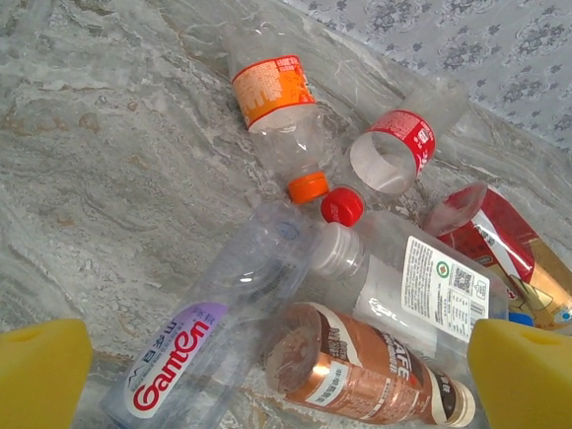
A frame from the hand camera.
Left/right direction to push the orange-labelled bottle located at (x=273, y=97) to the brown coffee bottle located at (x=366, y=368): right.
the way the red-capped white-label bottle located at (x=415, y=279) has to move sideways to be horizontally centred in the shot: left.
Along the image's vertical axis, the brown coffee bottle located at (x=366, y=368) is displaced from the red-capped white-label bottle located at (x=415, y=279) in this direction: down.
